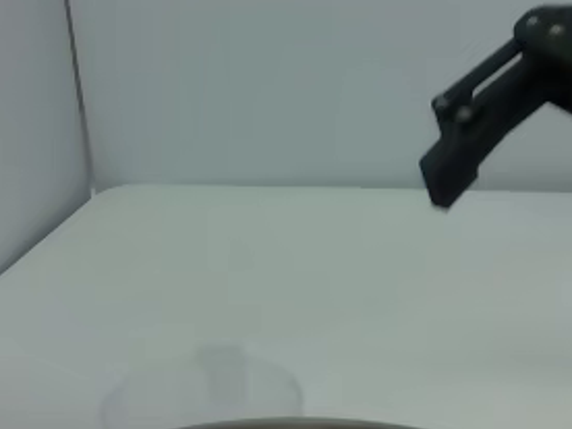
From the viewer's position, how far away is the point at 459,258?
720 mm

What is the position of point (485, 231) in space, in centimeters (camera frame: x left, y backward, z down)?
(-11.6, -75.6, 1.0)

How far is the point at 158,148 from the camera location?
87.2 cm

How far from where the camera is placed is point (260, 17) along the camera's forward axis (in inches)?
32.10

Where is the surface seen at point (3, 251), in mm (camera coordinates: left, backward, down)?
(174, -765, 23)

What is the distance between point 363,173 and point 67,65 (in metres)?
0.213

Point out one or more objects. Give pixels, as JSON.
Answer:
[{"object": "faint clear grain cup", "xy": [204, 388]}]

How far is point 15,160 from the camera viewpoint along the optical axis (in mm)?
780

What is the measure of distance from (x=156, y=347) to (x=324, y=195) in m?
0.224

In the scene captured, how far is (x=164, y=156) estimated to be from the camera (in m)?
0.874

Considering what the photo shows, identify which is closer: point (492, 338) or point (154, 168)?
point (492, 338)

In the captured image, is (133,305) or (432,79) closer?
(133,305)

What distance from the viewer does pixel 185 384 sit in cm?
60.4

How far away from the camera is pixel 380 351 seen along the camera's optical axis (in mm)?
623

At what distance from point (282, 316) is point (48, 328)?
5.02 inches

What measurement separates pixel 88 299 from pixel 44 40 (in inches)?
7.88

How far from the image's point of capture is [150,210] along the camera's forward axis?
0.838 meters

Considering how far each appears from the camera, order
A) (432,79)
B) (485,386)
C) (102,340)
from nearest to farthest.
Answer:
(485,386), (102,340), (432,79)
